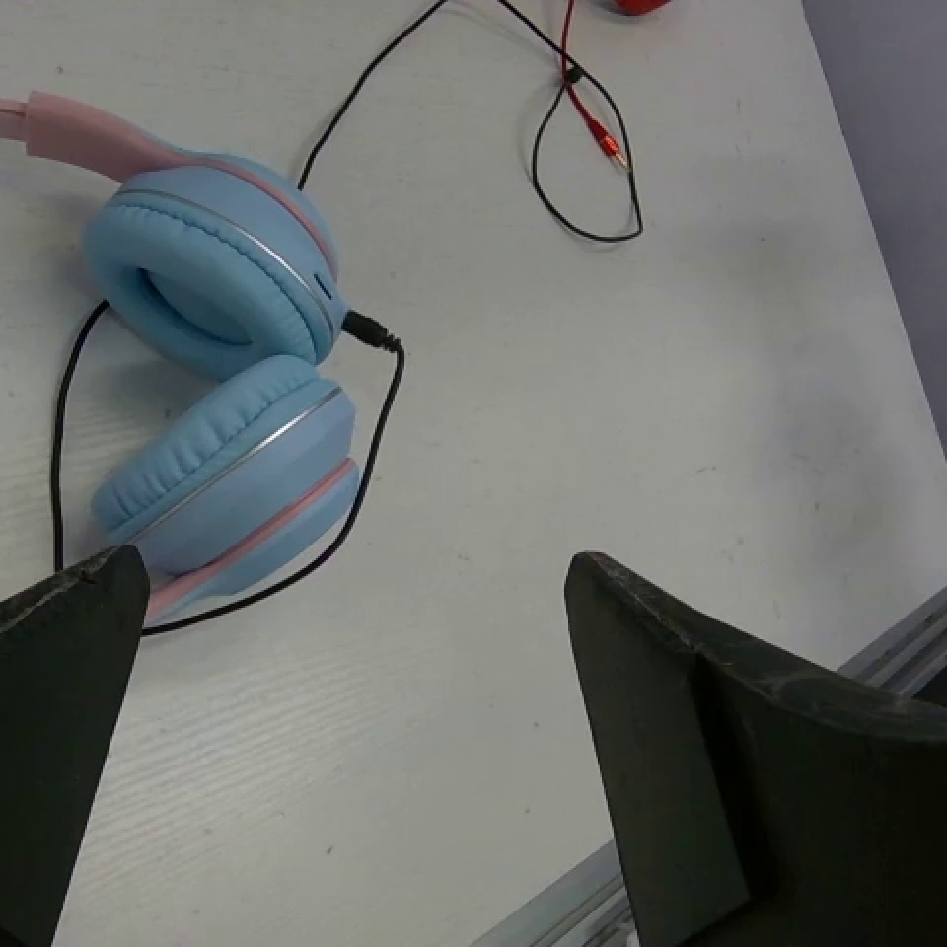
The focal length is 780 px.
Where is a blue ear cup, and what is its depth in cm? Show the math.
Pixel: (200, 257)
Edge pixels: (125, 183), (300, 358)
Size in pixels = sqrt((300 - 125)^2 + (358 - 183)^2) = 247 px
Real size: about 7.7 cm
Depth = focal length * real size / size in pixels = 780 * 7.7 / 247 = 24.3 cm
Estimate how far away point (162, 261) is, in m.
0.238
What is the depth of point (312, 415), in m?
0.232
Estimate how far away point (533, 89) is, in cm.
44.8
